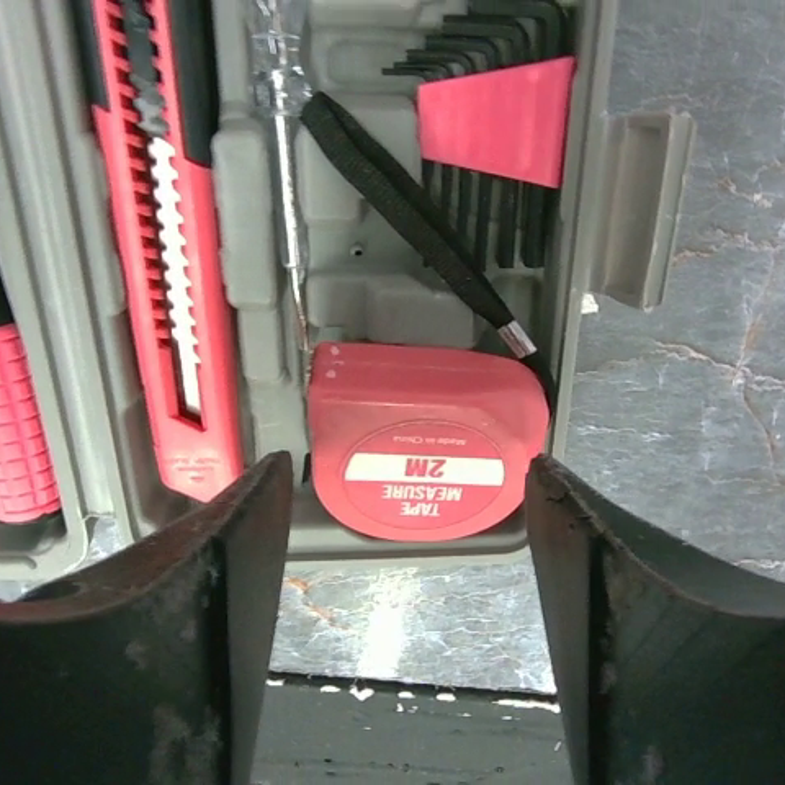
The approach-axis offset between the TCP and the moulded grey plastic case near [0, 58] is 2.2 inches.
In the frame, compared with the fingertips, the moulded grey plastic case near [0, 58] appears higher.
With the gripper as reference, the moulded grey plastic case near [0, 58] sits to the left.
